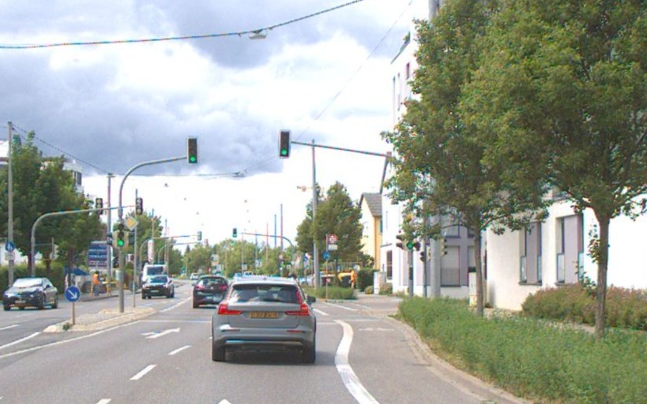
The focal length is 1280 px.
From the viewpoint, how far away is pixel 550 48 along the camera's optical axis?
1746 cm

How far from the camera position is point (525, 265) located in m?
51.8

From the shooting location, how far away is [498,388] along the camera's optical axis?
54.2ft

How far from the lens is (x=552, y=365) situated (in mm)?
14753

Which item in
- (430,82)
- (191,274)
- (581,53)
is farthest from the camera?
(191,274)

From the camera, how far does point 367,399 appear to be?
16.1 meters

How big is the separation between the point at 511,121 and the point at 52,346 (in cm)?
1352

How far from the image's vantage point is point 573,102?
17127 mm

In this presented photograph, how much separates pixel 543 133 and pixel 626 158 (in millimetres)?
1826

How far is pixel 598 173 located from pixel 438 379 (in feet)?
12.3

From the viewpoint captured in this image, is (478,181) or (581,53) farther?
(478,181)

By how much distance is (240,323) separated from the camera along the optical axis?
21.5m

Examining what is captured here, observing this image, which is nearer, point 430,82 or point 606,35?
point 606,35

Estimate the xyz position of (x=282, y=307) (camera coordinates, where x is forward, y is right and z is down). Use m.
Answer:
(21.45, -0.69, 1.70)

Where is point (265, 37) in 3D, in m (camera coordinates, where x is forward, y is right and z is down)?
(41.39, -1.88, -5.04)

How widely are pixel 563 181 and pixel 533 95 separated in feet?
5.23

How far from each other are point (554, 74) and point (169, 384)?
6.57 meters

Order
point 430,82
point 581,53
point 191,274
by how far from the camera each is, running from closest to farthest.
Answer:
point 581,53
point 430,82
point 191,274

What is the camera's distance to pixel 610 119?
17328 mm

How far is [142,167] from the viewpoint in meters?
47.4

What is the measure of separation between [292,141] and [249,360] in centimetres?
2462

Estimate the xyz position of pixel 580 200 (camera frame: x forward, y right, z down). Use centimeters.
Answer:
(1867, 371, -1)
